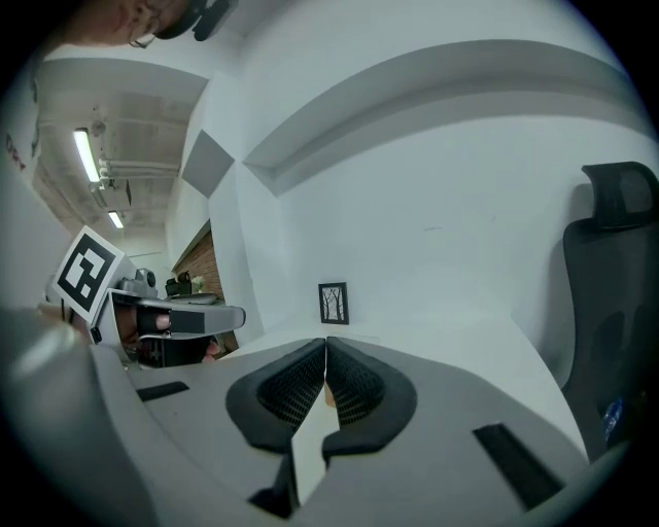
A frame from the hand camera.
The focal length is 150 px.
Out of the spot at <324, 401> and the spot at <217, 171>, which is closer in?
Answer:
the spot at <324, 401>
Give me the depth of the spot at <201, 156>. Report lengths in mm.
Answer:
516 millimeters
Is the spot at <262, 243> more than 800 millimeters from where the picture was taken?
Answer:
no
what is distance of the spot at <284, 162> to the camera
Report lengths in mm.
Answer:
631 millimeters
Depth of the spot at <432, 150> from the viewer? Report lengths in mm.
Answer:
334 millimeters
